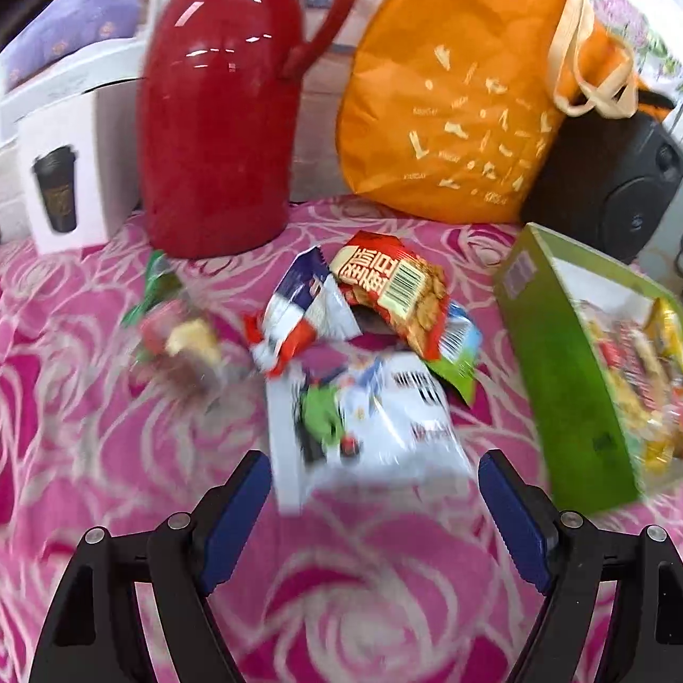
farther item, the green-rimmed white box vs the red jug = the red jug
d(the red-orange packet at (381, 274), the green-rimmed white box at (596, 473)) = 7 in
